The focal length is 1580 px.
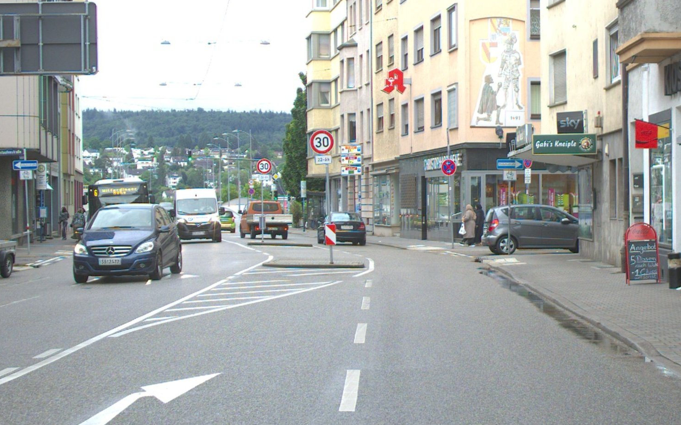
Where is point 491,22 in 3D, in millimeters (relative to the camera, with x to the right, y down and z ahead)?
(5749, -7185, 59901)

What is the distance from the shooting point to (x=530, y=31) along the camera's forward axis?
197ft

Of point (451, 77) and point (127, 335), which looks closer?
point (127, 335)

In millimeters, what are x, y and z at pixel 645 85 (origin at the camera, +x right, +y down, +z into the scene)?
(6449, -2665, 33230)

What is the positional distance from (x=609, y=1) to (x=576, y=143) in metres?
3.64

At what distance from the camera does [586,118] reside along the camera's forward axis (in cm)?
3875

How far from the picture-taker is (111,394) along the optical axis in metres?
12.7

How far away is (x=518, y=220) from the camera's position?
49.6m

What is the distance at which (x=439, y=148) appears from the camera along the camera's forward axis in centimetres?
6876

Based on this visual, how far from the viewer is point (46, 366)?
15.0m

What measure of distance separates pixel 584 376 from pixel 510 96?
46.1 metres

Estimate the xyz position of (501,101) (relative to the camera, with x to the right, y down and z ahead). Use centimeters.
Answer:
(612, -419, 5993)

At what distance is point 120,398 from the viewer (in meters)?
12.5

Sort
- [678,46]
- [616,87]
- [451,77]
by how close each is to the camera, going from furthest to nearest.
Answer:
[451,77] → [616,87] → [678,46]

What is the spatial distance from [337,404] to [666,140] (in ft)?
57.6

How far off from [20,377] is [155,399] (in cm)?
212

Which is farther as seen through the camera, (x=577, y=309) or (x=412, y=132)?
(x=412, y=132)

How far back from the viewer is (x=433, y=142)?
69.9 metres

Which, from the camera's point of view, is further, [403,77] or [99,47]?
[403,77]

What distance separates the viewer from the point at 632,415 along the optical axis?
11.8 meters

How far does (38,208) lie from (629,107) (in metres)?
32.8

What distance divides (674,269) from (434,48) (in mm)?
42347

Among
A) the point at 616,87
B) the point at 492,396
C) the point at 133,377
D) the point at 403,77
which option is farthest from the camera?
the point at 403,77
